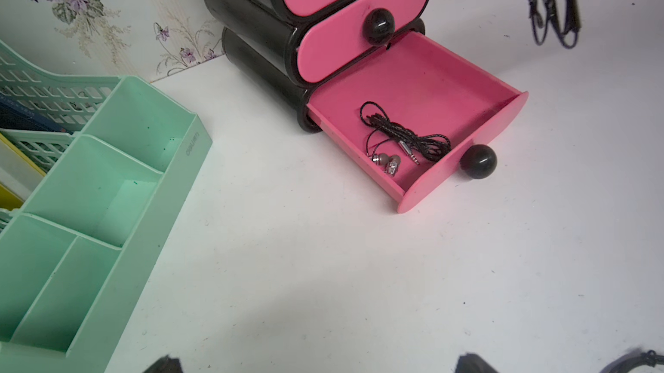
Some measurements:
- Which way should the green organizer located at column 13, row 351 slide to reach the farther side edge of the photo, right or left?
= right
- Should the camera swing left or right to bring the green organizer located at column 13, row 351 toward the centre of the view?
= left
